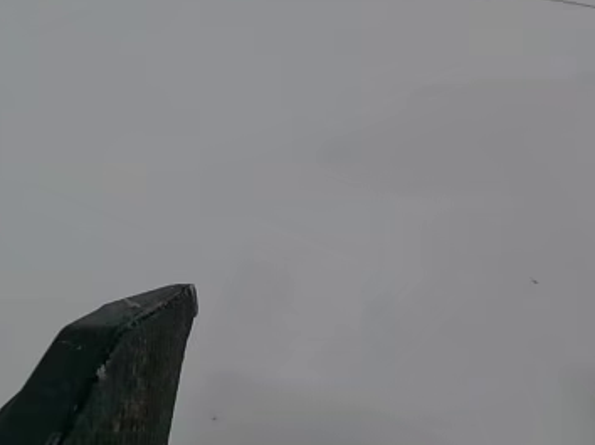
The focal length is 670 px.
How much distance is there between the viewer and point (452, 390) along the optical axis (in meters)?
0.128

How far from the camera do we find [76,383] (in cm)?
6.9

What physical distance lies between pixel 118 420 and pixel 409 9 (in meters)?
0.202

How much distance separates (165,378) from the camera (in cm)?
9.0

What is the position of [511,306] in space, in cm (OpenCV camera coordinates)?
(4.7, 1.8, 14.2)

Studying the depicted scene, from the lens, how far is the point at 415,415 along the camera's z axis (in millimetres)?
124

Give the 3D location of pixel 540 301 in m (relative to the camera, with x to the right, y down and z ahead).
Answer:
(0.053, 0.017, 0.141)

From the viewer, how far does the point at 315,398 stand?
123mm

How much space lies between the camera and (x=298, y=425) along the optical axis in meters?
0.117

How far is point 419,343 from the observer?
0.449 ft

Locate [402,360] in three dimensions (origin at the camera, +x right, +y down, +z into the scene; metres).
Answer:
(0.021, 0.028, 0.134)

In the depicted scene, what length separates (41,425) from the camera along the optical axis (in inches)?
2.54

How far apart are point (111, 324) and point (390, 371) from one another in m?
0.068

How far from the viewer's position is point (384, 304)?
14.5 cm
